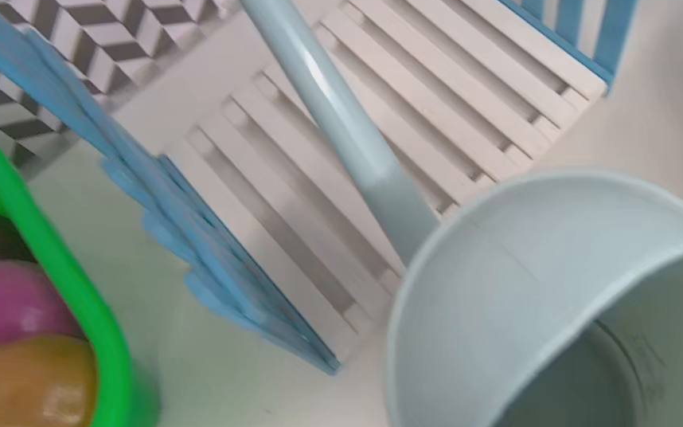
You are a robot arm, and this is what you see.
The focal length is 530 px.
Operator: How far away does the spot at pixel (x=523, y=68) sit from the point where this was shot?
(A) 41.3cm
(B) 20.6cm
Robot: A
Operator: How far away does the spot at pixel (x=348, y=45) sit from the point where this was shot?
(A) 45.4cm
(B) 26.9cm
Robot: A
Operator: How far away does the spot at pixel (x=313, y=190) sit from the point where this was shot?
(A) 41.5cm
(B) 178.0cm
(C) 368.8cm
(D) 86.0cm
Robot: A
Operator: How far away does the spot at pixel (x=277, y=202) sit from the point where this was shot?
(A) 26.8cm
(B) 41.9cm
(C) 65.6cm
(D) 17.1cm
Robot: B
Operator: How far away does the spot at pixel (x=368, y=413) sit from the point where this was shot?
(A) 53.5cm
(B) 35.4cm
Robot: B
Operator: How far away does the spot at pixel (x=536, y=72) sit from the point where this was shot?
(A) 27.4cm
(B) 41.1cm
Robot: B
